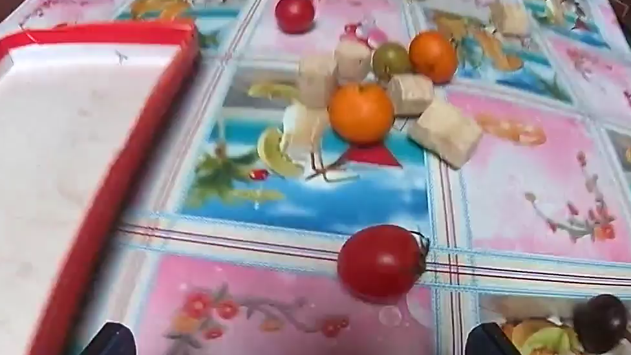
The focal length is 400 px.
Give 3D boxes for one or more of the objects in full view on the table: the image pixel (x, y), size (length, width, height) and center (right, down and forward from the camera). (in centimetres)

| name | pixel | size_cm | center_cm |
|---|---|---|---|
| dark purple fruit | [600, 323] | [2.4, 2.0, 2.2] | [13.3, 6.5, 13.9] |
| red tomato | [381, 264] | [3.2, 2.5, 2.5] | [2.5, 3.7, 15.3] |

